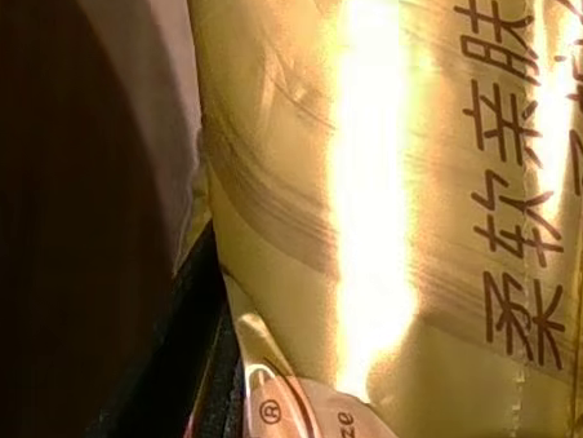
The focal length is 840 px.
Q: Tell me the distance from the camera to point (328, 1). In meters, please. A rough figure will do.
A: 0.08 m
Q: Which is more close to camera, point (8, 432) or point (563, 424)?
A: point (563, 424)
Q: depth of point (155, 256)
In meters, please. A rough figure will do.
A: 0.20 m
Q: how far is point (258, 398) from point (8, 432) in real life
In meters, please. A rough figure will do.
A: 0.14 m
Q: Say the depth of point (258, 398). In meters, please. A rough figure will do.
A: 0.08 m
Q: At what distance from the camera does point (430, 372) appear, in meters? A rough figure will do.
A: 0.07 m
Q: Estimate the distance that separates point (430, 372) and point (328, 1). In meters, please. A rough figure will do.
A: 0.03 m
